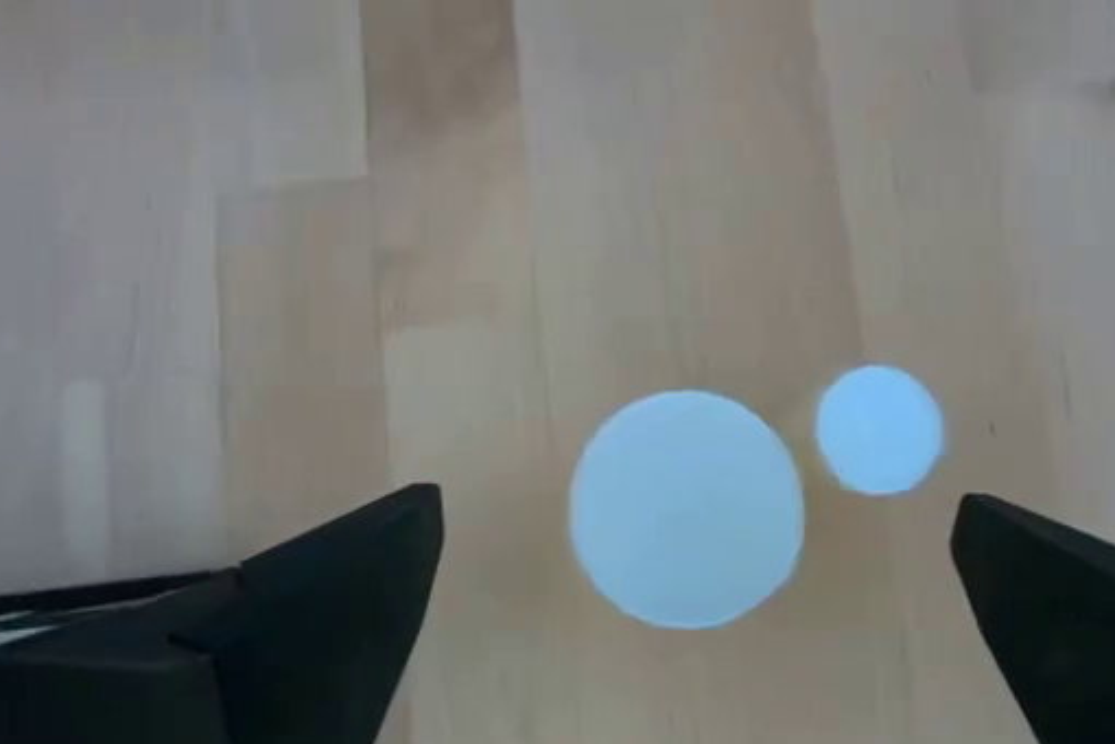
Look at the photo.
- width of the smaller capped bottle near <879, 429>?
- Around 2.6 centimeters, I'd say.
